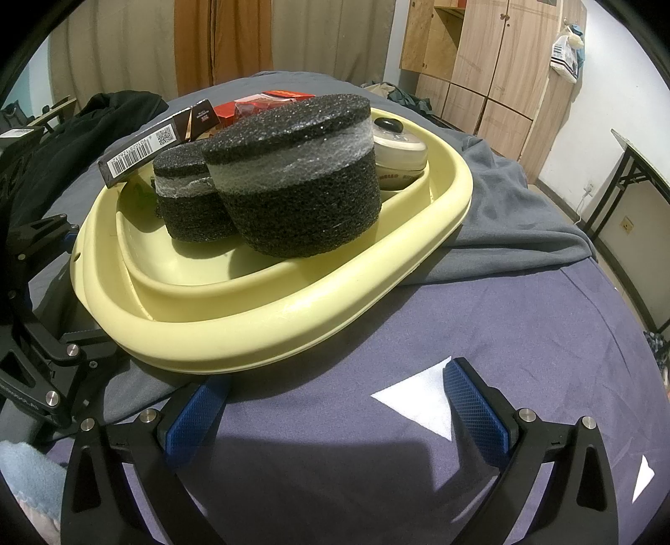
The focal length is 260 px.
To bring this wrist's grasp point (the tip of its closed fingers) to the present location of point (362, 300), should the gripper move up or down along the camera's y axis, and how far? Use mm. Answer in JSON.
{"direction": "up", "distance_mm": 34}

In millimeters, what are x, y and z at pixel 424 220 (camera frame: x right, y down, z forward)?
(40, -32, 103)

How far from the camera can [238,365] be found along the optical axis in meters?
0.077

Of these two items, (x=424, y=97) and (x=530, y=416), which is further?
(x=424, y=97)

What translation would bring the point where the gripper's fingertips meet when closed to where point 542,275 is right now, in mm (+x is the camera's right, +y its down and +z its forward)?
(176, -52, 32)

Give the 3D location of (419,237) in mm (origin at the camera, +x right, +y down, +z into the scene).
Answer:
(35, -23, 99)

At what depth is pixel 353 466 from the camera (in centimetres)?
9.2

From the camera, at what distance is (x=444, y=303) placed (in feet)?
0.470

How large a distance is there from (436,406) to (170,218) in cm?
17.2

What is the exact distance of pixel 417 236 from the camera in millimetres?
98

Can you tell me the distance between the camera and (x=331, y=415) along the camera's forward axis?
0.105m

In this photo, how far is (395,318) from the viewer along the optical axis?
134mm

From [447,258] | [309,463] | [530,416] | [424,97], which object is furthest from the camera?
[424,97]

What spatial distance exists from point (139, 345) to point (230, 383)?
0.049 m

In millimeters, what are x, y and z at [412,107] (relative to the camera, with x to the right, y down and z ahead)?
(526, -1252, 1308)

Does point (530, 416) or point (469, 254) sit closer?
point (530, 416)

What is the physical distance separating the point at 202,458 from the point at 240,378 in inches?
1.78

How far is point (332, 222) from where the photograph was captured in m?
0.092

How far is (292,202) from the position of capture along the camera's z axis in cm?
8.4

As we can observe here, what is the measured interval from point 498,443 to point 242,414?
4.19 inches

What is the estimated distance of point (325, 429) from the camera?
101mm

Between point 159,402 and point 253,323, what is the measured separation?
0.081 meters

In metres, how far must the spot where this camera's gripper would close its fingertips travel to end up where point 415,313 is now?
0.052

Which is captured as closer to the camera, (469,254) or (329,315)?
(329,315)

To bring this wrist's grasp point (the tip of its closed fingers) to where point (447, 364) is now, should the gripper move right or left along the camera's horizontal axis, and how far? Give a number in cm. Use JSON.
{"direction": "right", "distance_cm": 5.6}

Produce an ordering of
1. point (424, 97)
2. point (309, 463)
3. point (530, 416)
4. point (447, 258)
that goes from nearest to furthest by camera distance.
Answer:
point (530, 416), point (309, 463), point (447, 258), point (424, 97)

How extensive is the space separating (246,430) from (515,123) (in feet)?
5.646
